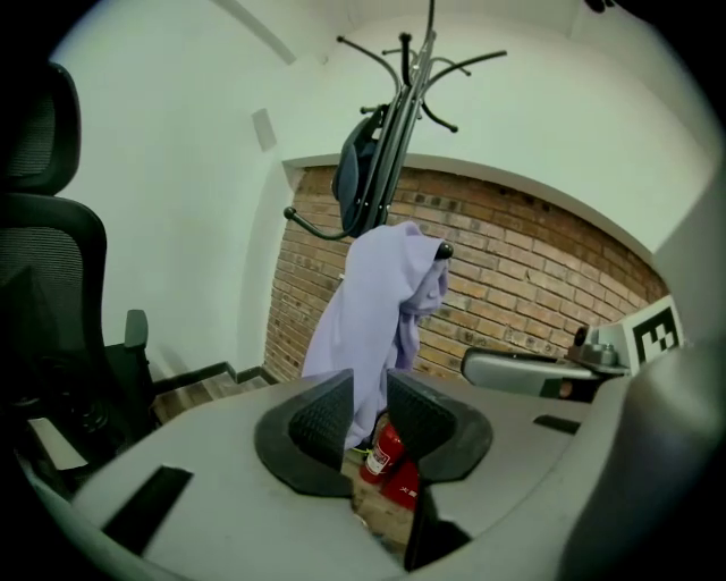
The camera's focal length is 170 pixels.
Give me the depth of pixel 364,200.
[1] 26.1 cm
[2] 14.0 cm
[1]
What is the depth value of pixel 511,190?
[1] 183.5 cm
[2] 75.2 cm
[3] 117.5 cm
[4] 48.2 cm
[4]
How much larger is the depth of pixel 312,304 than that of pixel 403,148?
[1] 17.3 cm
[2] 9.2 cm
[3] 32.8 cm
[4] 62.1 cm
[4]
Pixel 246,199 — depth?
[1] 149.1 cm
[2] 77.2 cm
[2]
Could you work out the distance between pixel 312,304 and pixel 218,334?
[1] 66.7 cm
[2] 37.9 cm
[1]
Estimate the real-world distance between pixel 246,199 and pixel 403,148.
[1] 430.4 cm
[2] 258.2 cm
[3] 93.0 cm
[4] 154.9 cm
[3]
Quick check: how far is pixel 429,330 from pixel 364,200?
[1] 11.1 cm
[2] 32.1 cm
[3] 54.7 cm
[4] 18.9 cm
[3]
